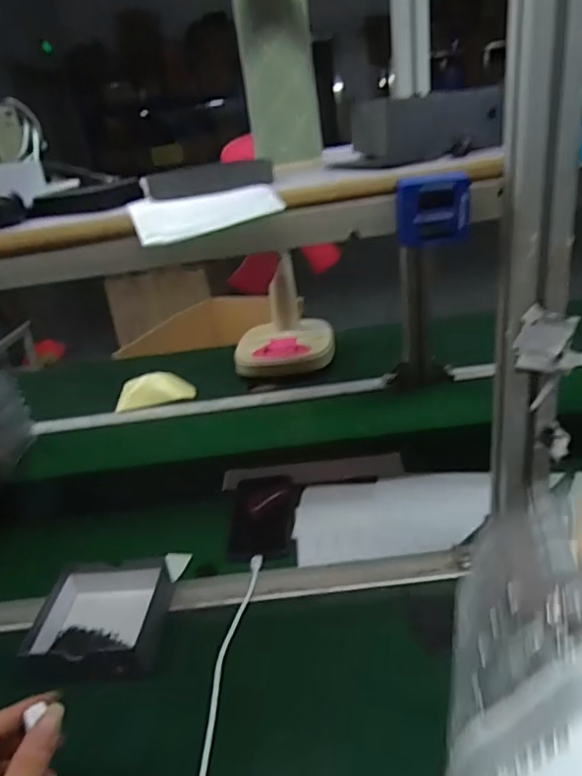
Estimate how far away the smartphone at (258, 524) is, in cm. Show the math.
Opposite edges: (265, 477), (265, 560)
Actual span across the line of sight ≈ 10.1 cm
Apparent span = 560 - 477 = 83 px
Focal length ≈ 580 px
Distance = focal length × actual span / apparent span = 580 × 10.1 / 83 = 70.6 cm
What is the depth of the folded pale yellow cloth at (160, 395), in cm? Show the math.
Opposite edges: (115, 407), (197, 391)
Actual span across the line of sight ≈ 15.3 cm
Apparent span = √((197 - 115)² + (407 - 391)²) = 84 px
Distance = focal length × actual span / apparent span = 580 × 15.3 / 84 = 105.6 cm
